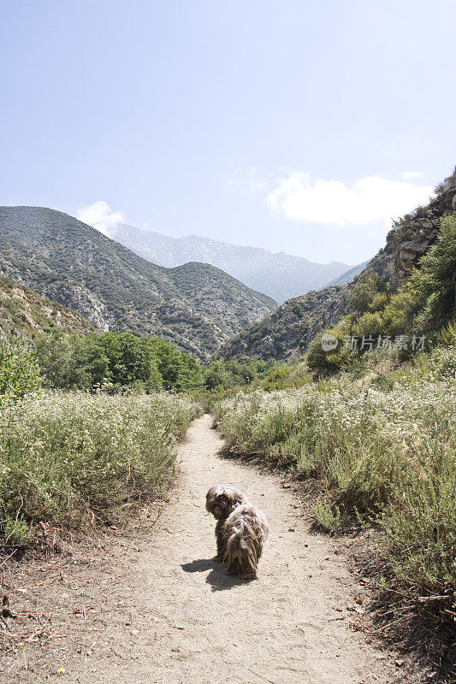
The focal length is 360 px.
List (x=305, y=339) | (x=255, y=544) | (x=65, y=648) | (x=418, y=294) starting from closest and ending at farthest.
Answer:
(x=65, y=648) → (x=255, y=544) → (x=418, y=294) → (x=305, y=339)

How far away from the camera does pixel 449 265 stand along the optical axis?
39.4ft

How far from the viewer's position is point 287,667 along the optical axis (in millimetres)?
2055

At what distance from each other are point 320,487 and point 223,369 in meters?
44.6

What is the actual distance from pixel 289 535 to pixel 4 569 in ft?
9.36

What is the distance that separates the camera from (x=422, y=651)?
2.03m

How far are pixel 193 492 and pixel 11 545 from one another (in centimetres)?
344

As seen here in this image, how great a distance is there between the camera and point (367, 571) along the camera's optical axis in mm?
3055

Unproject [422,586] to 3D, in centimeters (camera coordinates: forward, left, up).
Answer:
(233, -126, -159)

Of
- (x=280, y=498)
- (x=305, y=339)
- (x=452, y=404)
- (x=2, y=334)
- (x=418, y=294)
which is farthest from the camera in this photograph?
(x=305, y=339)

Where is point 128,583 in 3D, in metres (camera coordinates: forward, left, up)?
(2.96, 0.82, -2.00)

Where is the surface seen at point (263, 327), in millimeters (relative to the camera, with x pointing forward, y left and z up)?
(73188, -7166, 2884)

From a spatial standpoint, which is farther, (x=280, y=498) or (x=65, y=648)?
(x=280, y=498)

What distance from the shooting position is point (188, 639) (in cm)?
229

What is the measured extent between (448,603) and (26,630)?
2.61 m

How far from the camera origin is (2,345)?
7426mm

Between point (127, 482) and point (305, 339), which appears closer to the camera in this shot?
point (127, 482)

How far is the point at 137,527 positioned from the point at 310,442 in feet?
11.3

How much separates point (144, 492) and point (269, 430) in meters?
3.52

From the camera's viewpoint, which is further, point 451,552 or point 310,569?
point 310,569

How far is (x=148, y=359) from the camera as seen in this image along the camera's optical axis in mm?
37844

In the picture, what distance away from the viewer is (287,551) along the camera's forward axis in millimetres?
3746

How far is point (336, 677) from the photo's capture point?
1964mm
